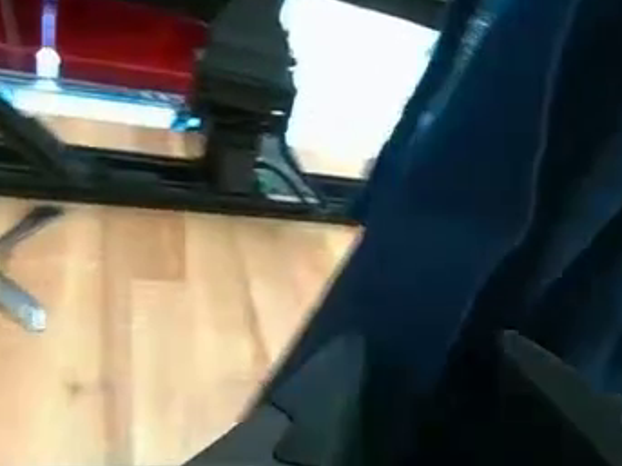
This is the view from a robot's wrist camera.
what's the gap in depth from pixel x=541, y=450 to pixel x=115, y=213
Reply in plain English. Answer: Roughly 45.6cm.
